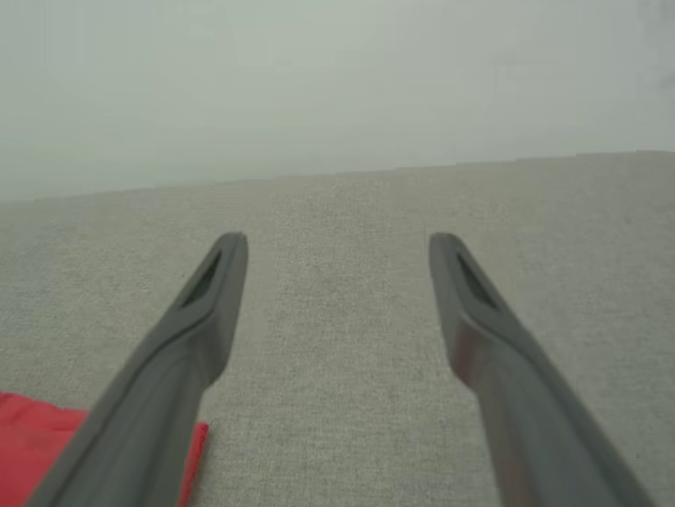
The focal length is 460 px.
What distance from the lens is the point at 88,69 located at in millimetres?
633

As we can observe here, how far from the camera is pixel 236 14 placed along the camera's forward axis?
1.873 feet

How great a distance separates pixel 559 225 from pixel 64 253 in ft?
1.462

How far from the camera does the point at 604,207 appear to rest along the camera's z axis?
0.384 metres

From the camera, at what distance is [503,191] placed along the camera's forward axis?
42.6cm

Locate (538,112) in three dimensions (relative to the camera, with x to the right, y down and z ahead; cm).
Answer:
(26.9, -19.0, 60.3)

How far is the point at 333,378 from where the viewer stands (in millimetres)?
277

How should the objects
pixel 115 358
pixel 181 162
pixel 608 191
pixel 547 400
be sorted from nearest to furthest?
pixel 547 400 < pixel 115 358 < pixel 608 191 < pixel 181 162

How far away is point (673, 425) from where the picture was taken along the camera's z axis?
0.234 m

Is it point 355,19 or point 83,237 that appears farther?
point 355,19

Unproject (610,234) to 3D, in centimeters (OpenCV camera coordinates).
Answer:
(21.2, -1.5, 35.5)

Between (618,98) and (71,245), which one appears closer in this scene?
(71,245)

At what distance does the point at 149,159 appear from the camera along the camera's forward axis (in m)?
0.708

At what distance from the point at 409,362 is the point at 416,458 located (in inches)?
2.23

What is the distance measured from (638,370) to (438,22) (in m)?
0.461

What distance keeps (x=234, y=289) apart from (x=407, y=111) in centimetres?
57.7

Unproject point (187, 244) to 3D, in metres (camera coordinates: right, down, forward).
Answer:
(-0.136, -0.009, 0.416)

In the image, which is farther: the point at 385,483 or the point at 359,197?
the point at 359,197

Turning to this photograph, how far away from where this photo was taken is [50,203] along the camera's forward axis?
0.556 metres

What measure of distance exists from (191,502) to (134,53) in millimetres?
591

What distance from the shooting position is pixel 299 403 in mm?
267

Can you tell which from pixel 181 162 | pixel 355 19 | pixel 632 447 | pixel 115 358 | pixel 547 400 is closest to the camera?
pixel 547 400

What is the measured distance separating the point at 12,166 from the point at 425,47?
0.691m
